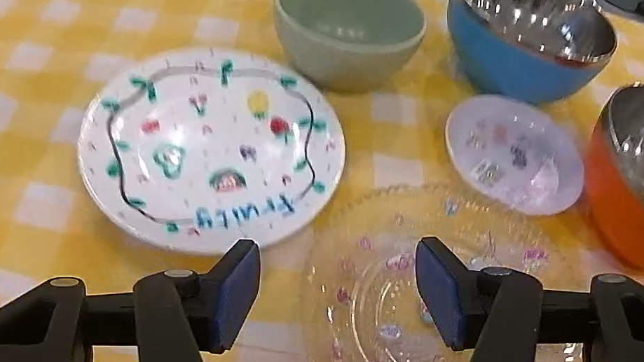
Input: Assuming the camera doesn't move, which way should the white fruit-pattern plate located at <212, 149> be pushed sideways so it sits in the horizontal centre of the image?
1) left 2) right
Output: 2
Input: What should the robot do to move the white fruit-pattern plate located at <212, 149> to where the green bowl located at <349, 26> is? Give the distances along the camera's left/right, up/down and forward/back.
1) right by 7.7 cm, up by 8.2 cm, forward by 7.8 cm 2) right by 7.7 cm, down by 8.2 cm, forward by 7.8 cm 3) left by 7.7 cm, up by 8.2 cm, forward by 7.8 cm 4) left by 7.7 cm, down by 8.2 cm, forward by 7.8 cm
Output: 1
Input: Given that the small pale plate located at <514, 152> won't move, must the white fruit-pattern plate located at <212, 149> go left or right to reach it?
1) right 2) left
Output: 1
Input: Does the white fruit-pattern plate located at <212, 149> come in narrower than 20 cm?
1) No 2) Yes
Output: 2
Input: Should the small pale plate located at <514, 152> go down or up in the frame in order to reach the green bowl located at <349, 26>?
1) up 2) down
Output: 1
